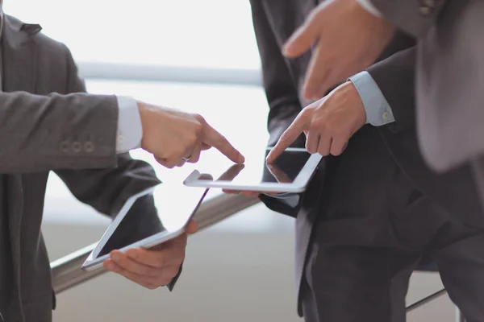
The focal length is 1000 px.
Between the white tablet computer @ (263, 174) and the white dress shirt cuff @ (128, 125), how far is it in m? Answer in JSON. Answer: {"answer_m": 0.24}
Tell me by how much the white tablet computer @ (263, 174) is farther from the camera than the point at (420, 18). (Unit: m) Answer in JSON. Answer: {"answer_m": 0.43}
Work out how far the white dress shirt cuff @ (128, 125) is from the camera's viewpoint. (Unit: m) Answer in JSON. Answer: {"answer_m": 1.57}
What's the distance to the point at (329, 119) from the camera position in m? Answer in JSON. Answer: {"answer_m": 1.59}
